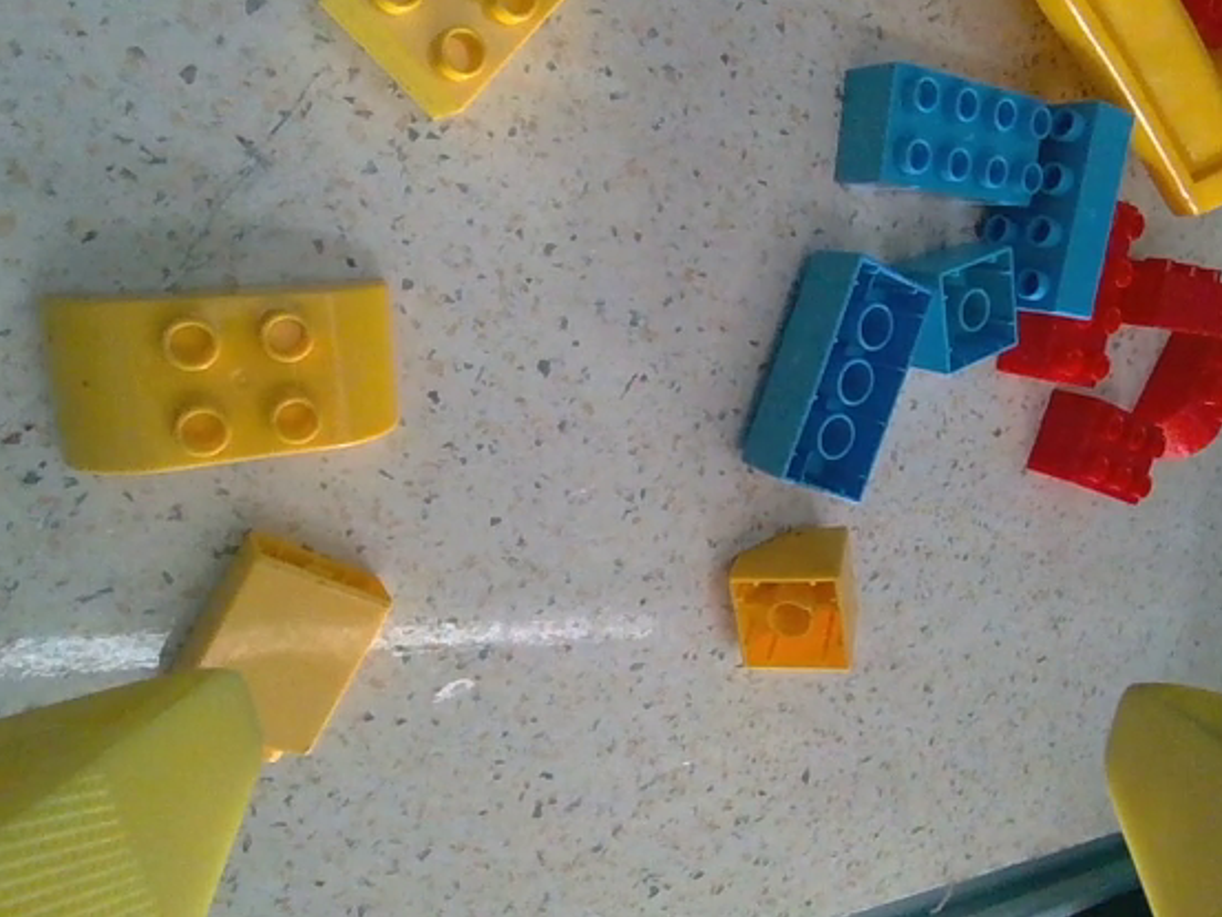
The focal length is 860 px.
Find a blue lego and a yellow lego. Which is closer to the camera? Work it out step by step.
Blue lego: pixel (831, 387), depth ≈ 23.4 cm
Yellow lego: pixel (188, 381), depth ≈ 15.5 cm
Comparison: 15.5 < 23.4
Answer: yellow lego
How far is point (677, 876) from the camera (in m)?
0.271
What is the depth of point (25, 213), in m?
0.153
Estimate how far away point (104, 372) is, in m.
0.150
